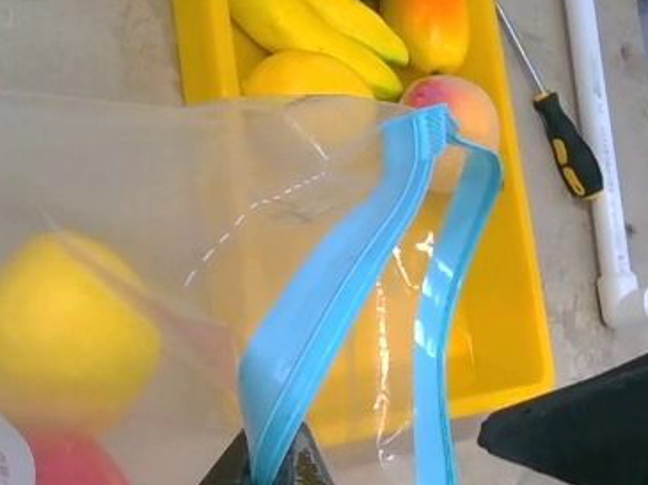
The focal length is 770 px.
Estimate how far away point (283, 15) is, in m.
0.461
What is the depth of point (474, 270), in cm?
56.0
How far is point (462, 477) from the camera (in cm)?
54.8
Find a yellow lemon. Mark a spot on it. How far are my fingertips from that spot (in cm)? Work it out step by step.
Where the fingertips would meet: pixel (275, 432), depth: about 14.8 cm
Yellow lemon: pixel (292, 73), depth: about 43.4 cm
Ahead = object depth - fingertip depth = 43.4 - 14.8 = 28.6 cm
Right of the fingertips: about -0.6 cm
Down from the fingertips: about -15.7 cm
Distance = sqrt(ahead^2 + right^2 + down^2) = sqrt(28.6^2 + (-0.6)^2 + (-15.7)^2) = 32.6 cm
